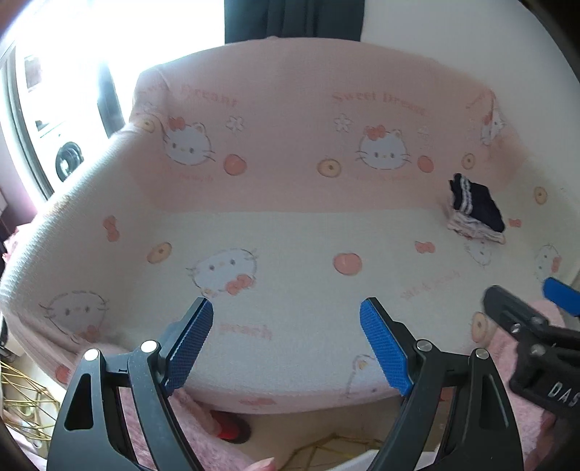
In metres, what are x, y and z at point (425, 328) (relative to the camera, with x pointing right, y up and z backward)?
(0.253, -0.162, -0.333)

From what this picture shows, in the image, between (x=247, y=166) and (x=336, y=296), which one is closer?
(x=336, y=296)

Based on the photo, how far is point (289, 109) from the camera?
52.7 centimetres

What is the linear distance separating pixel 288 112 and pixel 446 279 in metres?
0.569

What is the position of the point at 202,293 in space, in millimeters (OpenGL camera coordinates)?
(-161, -101, -391)

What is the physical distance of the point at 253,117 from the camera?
527mm

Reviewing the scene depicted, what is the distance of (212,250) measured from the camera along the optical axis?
464 mm

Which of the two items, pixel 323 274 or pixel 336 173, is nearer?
pixel 323 274

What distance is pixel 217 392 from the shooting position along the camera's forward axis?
0.897ft

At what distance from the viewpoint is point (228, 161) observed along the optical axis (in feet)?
1.905

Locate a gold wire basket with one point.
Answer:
(22, 391)

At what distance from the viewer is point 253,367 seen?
300mm

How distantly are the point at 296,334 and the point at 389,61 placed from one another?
75.7 cm

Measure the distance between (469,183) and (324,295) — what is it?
1.661 ft

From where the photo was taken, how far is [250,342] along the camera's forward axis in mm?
330

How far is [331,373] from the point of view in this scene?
29.4 cm

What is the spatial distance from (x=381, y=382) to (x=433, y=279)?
248mm

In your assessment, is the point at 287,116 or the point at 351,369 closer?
the point at 351,369
